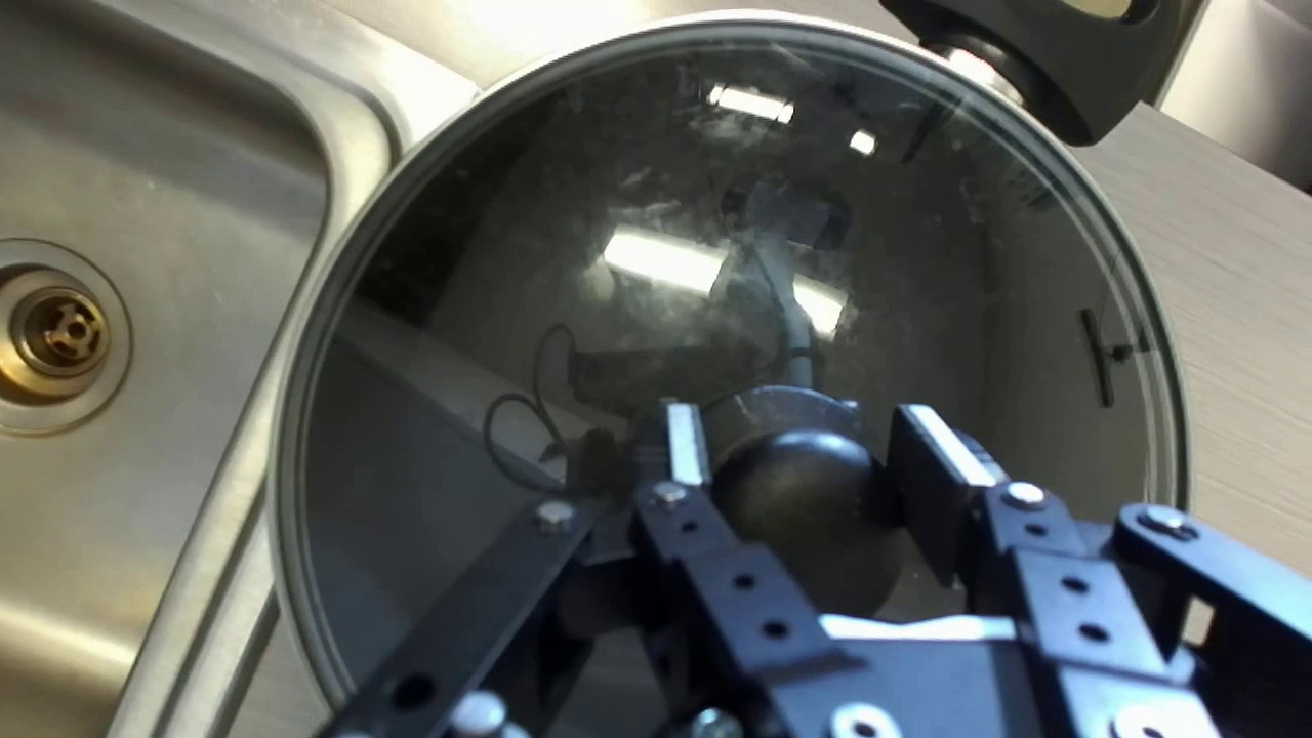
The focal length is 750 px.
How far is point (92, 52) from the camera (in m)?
0.41
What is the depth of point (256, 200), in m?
0.43
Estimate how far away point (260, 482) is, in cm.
29.5
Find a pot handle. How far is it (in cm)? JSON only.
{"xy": [1081, 63], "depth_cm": 20.5}
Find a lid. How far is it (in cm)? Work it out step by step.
Position in the image: (735, 208)
Edges: (285, 414), (1114, 218)
Size in the image = √((1114 − 285)² + (414 − 218)²) = 852 px
True size ≈ 23.9 cm
Depth = focal length × true size / size in the image = 750 × 23.9 / 852 = 21.0 cm
